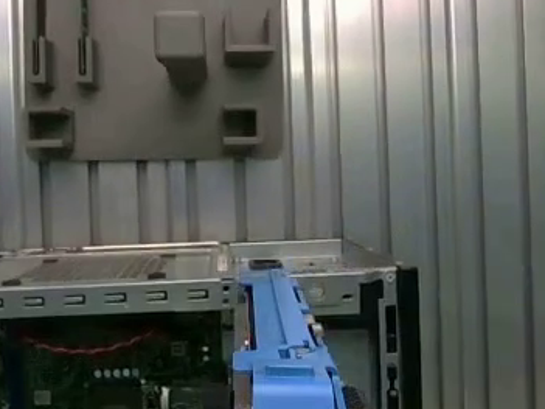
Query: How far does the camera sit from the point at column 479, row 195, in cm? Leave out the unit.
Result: 51.9
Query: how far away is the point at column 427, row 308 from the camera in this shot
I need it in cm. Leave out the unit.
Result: 51.9
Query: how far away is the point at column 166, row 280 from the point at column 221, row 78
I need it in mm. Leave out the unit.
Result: 211
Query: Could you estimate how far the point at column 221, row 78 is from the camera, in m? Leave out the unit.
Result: 0.489
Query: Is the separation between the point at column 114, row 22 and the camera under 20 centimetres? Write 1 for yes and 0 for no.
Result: 0
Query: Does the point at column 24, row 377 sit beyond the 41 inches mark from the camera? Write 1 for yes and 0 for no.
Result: 0
